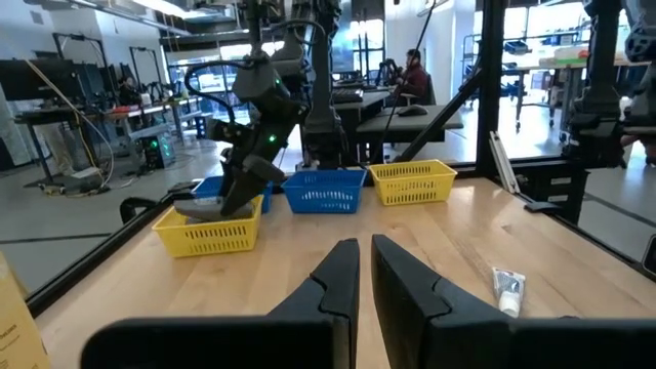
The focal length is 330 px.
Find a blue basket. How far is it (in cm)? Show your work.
Pixel: (322, 191)
Endpoints: (285, 191), (360, 191)
Size in pixels = 360 - 285 = 75 px
True size: about 14.1 cm
Distance from the camera = focal length * true size / size in pixels = 330 * 14.1 / 75 = 62.0 cm
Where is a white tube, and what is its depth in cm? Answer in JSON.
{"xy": [508, 280], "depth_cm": 37.7}
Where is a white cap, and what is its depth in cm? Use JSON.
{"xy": [508, 301], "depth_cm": 33.6}
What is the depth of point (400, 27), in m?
3.607
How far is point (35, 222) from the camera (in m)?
2.584
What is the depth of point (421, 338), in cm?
6.3
